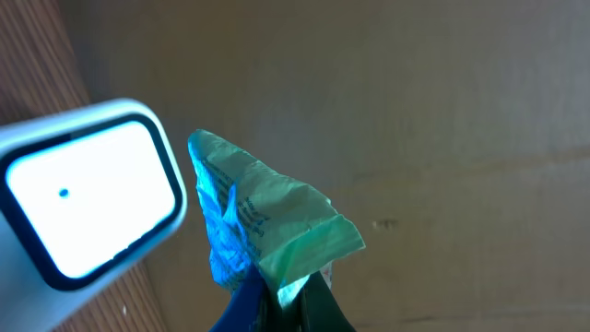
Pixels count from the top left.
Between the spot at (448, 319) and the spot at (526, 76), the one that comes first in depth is the spot at (526, 76).
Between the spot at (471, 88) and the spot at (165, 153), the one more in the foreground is the spot at (165, 153).
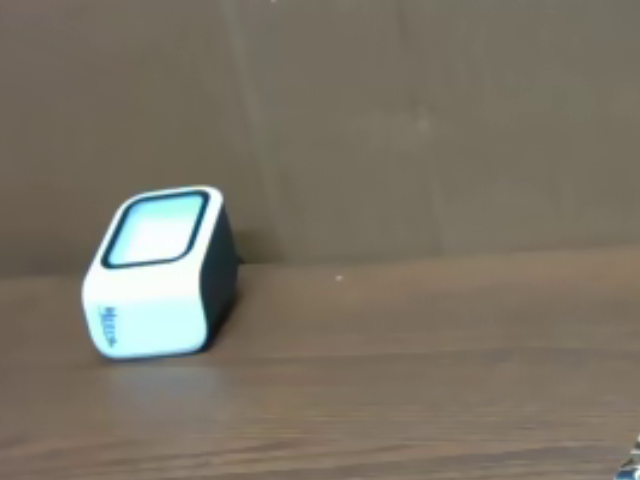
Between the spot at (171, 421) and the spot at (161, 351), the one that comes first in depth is the spot at (171, 421).
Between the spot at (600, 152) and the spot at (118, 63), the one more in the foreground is the spot at (600, 152).
